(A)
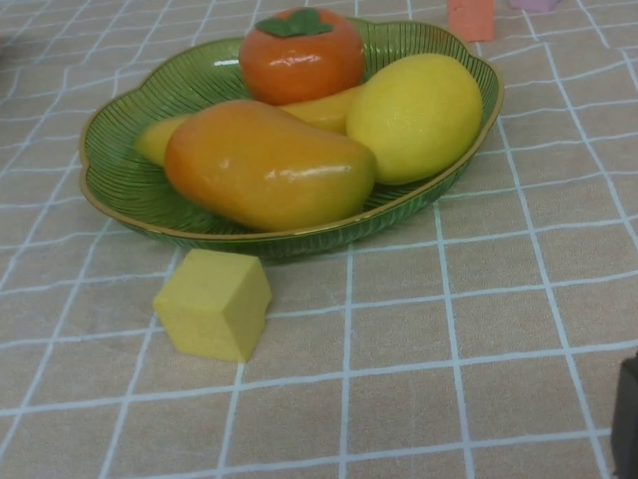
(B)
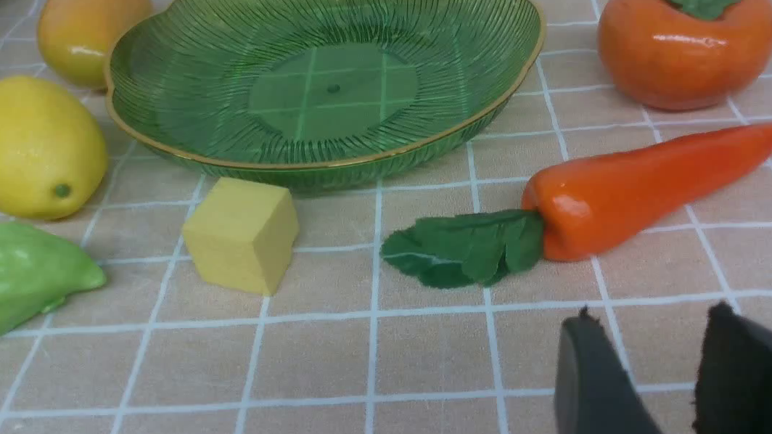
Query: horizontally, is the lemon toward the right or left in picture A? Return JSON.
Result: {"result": "right"}
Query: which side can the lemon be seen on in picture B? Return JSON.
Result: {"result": "left"}
